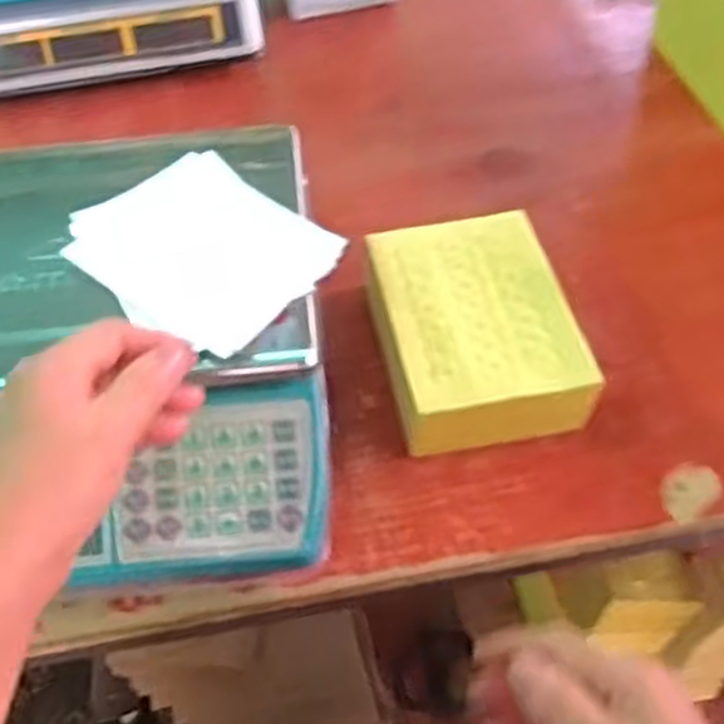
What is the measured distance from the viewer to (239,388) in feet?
1.750

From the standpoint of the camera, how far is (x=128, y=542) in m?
0.522

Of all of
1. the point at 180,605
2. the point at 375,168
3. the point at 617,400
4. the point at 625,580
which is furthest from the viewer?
the point at 625,580

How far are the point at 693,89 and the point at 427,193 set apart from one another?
0.266 metres

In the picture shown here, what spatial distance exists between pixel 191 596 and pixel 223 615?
0.023m

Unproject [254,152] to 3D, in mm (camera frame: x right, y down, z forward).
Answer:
(-78, -150, 637)

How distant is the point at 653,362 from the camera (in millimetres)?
640

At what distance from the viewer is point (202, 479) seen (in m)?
0.530

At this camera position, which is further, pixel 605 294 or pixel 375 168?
pixel 375 168

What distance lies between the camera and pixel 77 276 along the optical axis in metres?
0.566

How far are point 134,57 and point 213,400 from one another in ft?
1.443

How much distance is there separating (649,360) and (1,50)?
617mm

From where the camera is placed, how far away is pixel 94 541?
0.520 m

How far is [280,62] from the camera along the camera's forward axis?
859 mm

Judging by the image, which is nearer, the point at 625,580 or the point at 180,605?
the point at 180,605

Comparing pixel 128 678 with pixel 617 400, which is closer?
pixel 617 400

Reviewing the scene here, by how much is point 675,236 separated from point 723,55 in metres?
0.177

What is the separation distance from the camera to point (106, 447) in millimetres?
363

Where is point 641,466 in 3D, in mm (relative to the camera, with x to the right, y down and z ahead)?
(181, 67, 597)

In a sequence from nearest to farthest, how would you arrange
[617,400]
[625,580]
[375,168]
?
1. [617,400]
2. [375,168]
3. [625,580]

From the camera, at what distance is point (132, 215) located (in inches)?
23.66

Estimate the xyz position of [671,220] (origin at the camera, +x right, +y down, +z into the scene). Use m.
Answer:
(0.244, -0.112, 0.724)

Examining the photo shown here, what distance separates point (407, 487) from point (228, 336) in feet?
0.517
